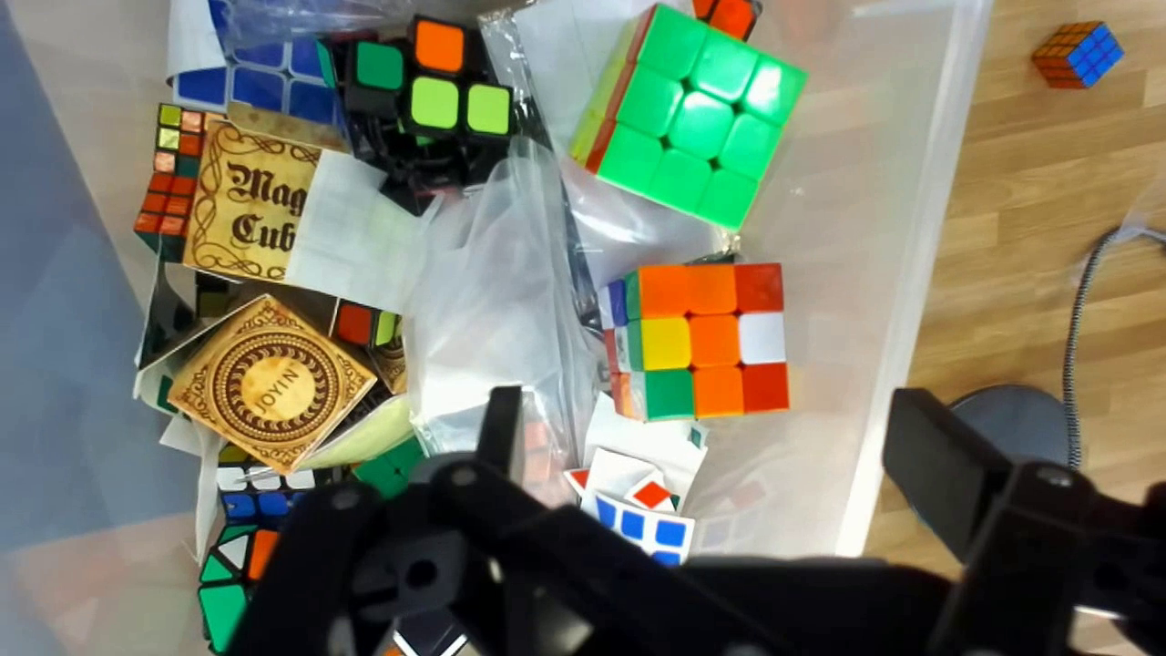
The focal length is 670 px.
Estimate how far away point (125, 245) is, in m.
0.293
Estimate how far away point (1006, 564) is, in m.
0.087
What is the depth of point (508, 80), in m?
0.252
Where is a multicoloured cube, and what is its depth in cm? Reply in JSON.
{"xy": [694, 98], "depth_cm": 21.2}
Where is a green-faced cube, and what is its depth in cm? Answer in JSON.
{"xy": [374, 80], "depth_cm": 21.7}
